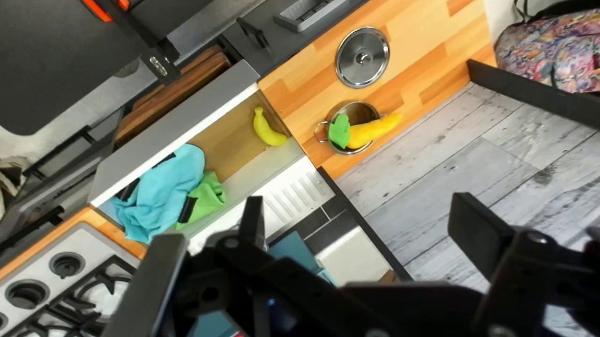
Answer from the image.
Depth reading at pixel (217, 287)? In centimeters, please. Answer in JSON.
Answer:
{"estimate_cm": 11.3}
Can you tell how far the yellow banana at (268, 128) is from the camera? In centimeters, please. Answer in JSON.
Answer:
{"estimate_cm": 67.9}
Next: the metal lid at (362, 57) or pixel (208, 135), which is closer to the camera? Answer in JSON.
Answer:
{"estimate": "metal lid at (362, 57)"}
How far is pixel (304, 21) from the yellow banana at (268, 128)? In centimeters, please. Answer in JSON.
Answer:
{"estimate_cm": 20.6}
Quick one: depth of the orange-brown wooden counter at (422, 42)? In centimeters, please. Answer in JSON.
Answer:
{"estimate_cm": 59.9}
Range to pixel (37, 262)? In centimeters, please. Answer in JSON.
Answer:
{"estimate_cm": 56.1}
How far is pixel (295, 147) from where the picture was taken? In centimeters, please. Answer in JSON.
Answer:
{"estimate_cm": 67.5}
